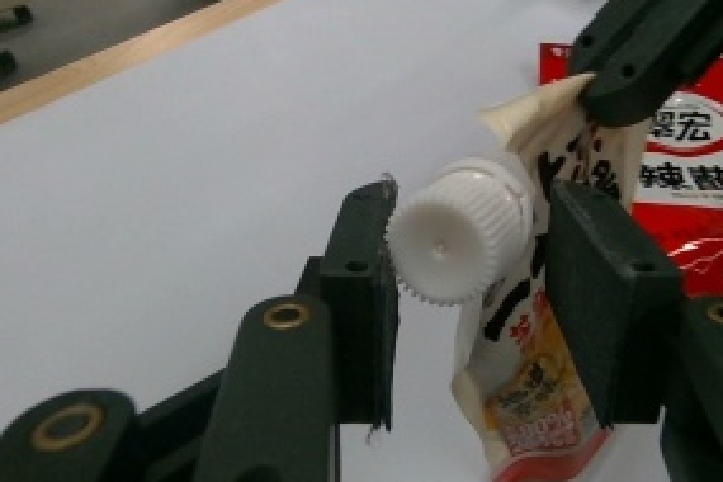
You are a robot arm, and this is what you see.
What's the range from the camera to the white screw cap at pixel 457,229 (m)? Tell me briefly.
The white screw cap at pixel 457,229 appears at a camera distance of 0.082 m.
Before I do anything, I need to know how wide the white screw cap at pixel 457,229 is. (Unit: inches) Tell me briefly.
The estimated width of the white screw cap at pixel 457,229 is 0.7 in.
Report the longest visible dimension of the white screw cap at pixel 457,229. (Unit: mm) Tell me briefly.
The estimate for the length of the white screw cap at pixel 457,229 is 26 mm.
